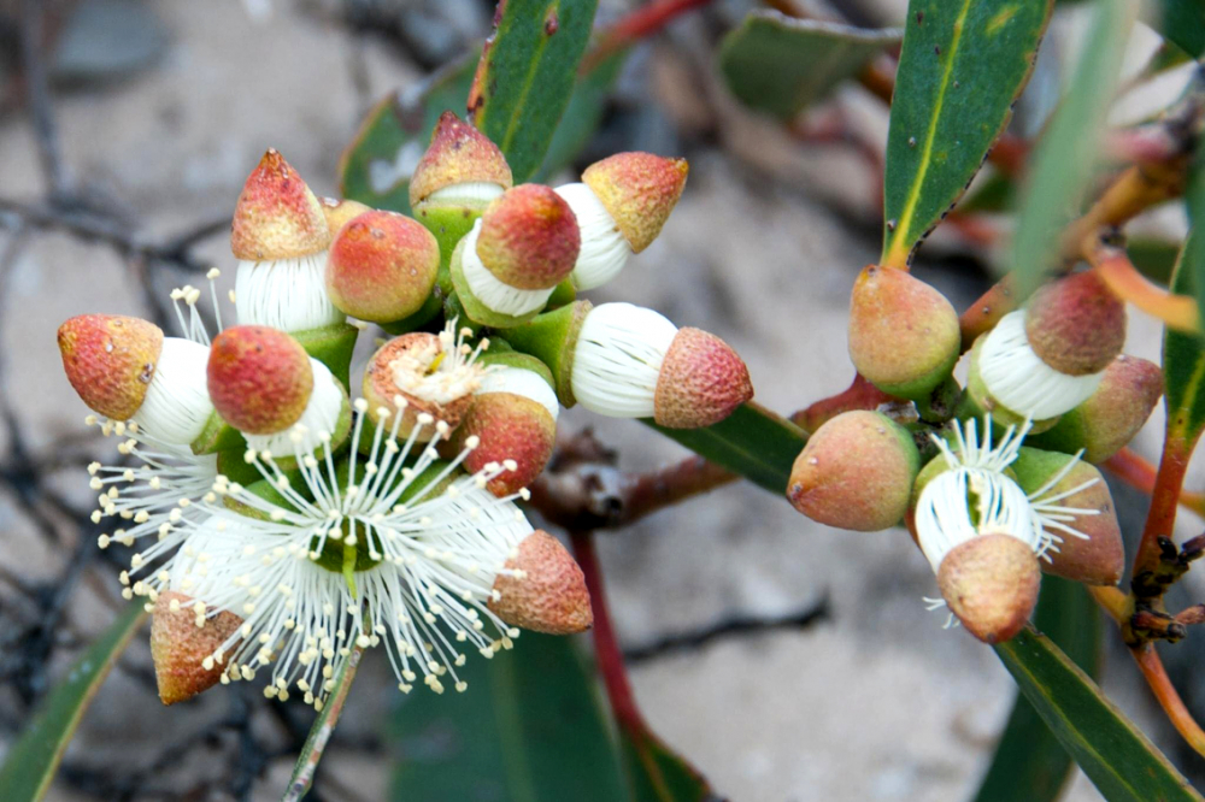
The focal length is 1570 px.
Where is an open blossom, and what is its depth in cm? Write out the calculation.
Pixel: (989, 529)
Endpoints: (985, 420), (997, 642)
Apparent size = sqrt((997 - 985)^2 + (642 - 420)^2) = 222 px
True size: about 1.4 cm
Depth = focal length * true size / apparent size = 1570 * 1.4 / 222 = 9.9 cm
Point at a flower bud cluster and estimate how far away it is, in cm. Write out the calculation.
Pixel: (401, 455)
Endpoints: (127, 595), (686, 171)
Apparent size = sqrt((686 - 127)^2 + (595 - 171)^2) = 702 px
True size: about 4.8 cm
Depth = focal length * true size / apparent size = 1570 * 4.8 / 702 = 10.7 cm
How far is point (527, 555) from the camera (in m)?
0.106
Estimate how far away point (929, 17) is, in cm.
12.0
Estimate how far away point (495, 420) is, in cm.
10.6
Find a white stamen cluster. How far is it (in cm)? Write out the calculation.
Pixel: (350, 529)
Endpoints: (136, 590), (530, 532)
Apparent size = sqrt((530 - 136)^2 + (590 - 532)^2) = 398 px
True size: about 2.8 cm
Depth = focal length * true size / apparent size = 1570 * 2.8 / 398 = 11.0 cm
